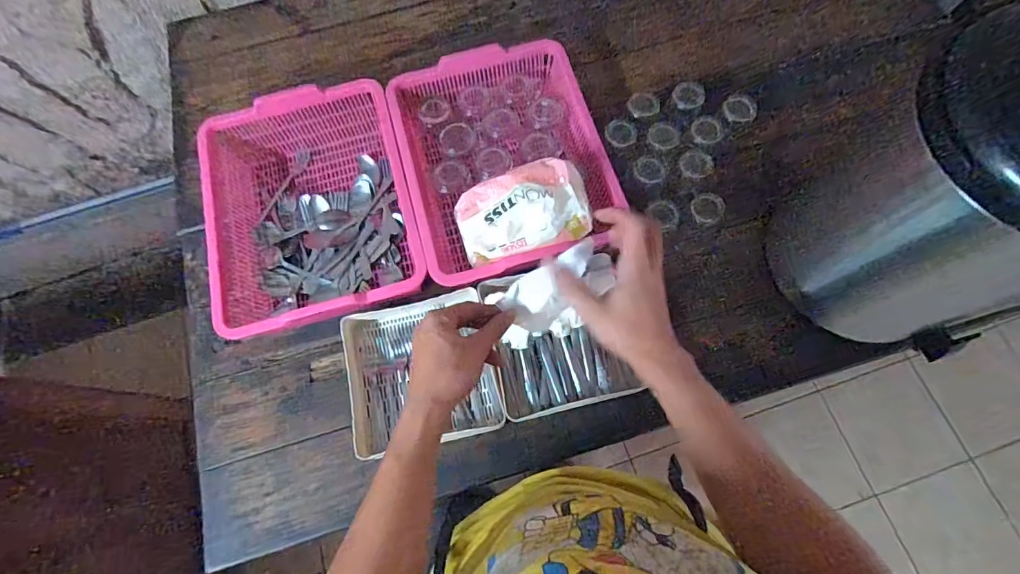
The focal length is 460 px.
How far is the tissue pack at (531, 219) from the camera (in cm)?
65.6
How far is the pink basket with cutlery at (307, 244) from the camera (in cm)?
77.7
